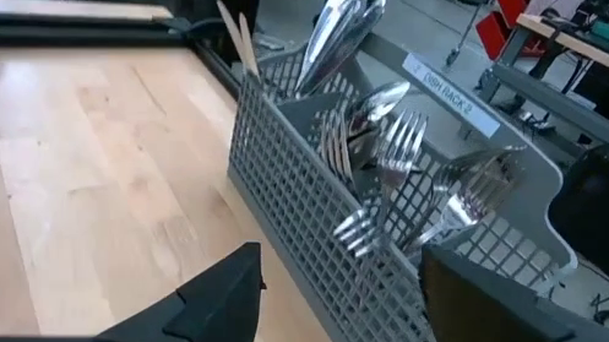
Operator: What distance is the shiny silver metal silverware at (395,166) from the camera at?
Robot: Approximately 0.322 metres
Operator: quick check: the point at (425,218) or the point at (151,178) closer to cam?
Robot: The point at (425,218)
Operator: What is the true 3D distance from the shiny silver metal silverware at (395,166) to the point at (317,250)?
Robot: Approximately 0.095 metres
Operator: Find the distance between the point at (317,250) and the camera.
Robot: Approximately 0.333 metres
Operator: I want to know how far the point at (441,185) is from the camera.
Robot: Approximately 0.301 metres
